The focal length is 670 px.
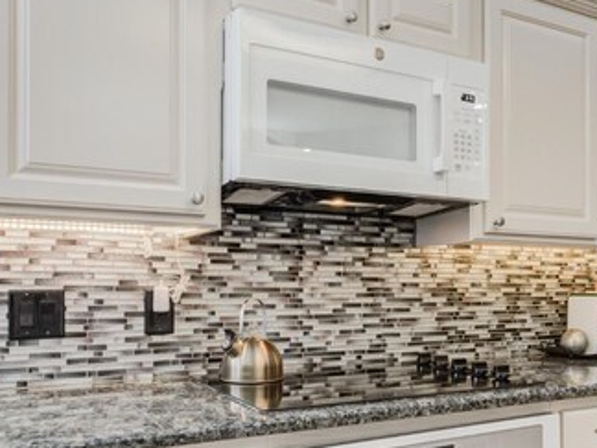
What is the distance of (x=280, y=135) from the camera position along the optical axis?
68.3 inches

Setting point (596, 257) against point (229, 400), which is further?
point (596, 257)

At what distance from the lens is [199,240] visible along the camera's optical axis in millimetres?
2027

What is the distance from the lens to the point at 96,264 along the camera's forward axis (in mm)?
1901

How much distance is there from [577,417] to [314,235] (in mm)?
976

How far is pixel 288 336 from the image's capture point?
2.11 metres

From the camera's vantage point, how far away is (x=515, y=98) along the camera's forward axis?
85.9 inches

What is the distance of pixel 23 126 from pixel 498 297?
174 cm

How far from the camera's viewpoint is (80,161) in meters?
1.61

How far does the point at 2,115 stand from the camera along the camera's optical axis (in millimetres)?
1560

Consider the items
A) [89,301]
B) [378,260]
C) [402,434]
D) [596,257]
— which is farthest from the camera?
[596,257]

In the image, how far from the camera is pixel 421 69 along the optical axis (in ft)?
6.29

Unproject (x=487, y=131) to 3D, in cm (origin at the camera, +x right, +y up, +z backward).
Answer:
(57, 28, -201)

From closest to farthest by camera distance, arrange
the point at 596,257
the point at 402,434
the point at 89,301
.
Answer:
1. the point at 402,434
2. the point at 89,301
3. the point at 596,257

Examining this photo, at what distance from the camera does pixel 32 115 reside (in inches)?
62.3

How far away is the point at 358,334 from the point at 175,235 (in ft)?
2.28

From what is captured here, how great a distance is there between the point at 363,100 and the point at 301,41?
23 centimetres

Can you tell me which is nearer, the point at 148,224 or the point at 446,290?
the point at 148,224

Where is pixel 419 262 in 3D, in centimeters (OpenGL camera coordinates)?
(43, -14, -237)

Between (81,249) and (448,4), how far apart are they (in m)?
1.30

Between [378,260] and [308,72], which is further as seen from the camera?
[378,260]

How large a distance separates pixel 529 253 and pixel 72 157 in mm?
1758

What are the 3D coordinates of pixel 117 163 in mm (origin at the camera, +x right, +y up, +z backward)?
(-422, 139, -1645)
